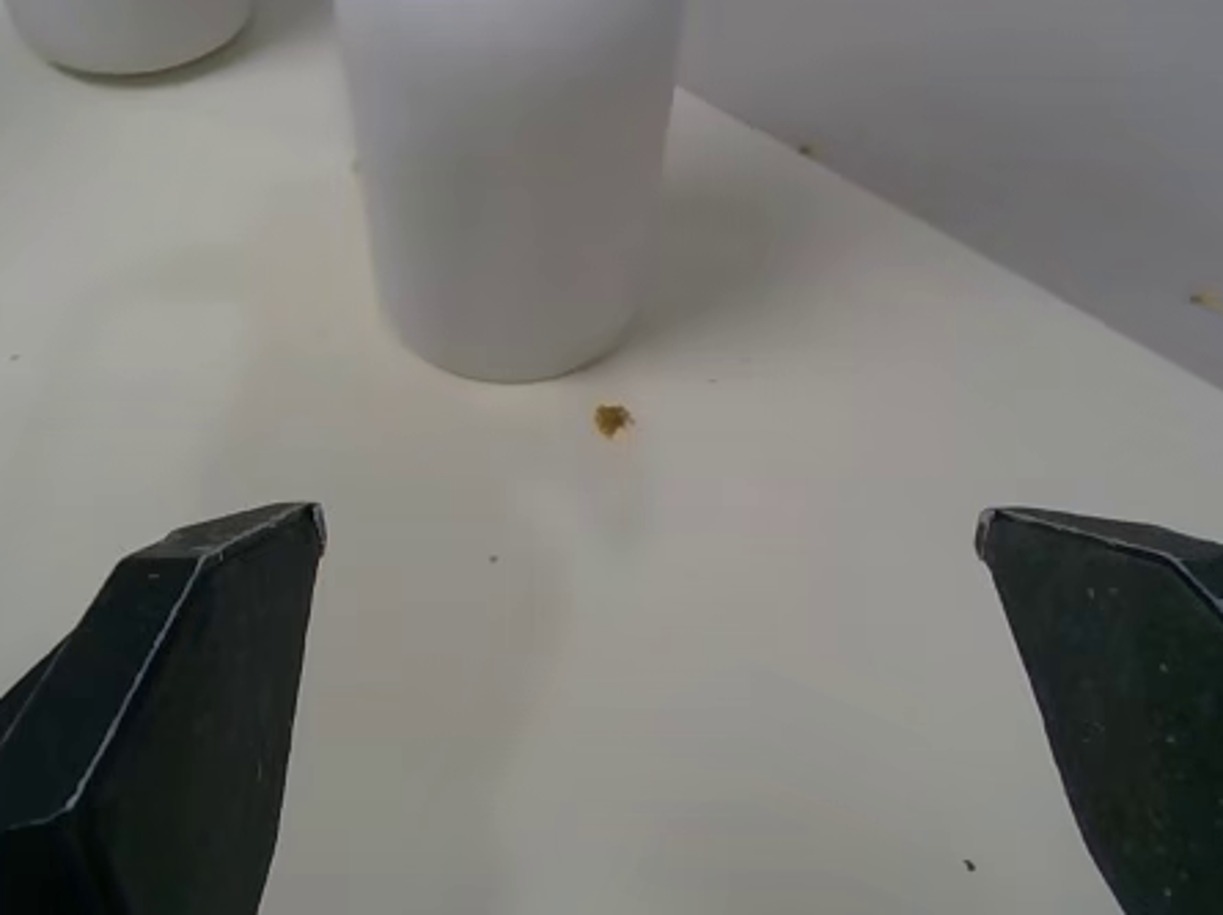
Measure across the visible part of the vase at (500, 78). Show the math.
Physical span ≈ 7.4 cm
Edge pixels: (350, 78), (674, 78)
Span in the image = 674 - 350 = 324 px
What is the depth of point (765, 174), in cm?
36.5
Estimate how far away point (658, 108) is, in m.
0.25
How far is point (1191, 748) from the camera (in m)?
0.07
